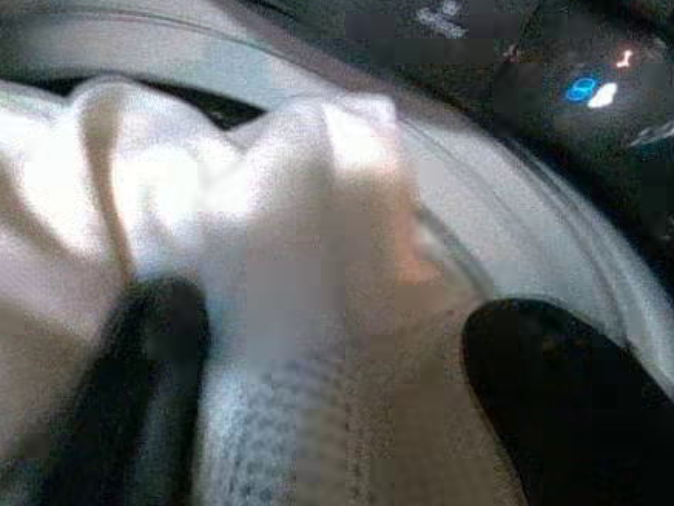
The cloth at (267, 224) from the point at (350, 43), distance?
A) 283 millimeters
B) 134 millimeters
A
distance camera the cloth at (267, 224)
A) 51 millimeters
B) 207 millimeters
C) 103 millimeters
C
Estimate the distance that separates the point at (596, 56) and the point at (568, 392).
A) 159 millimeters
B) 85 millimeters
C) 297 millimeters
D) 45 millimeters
C
